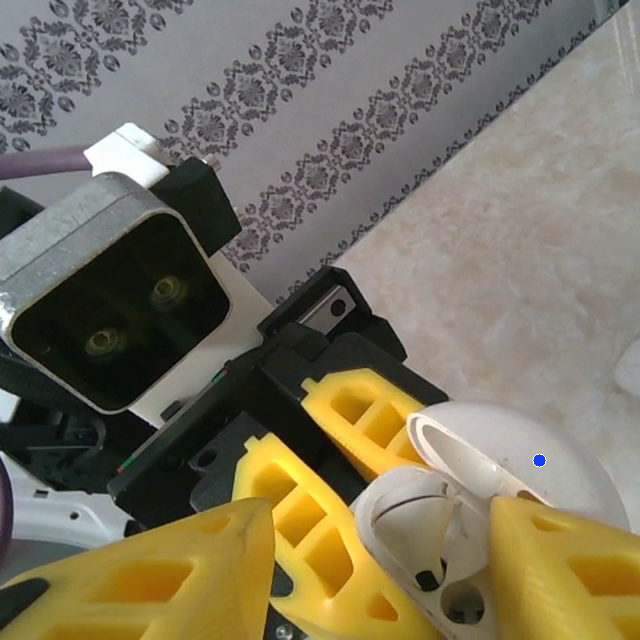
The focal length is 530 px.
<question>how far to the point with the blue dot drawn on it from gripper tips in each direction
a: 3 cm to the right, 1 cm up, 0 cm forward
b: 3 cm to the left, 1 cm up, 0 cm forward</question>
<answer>a</answer>
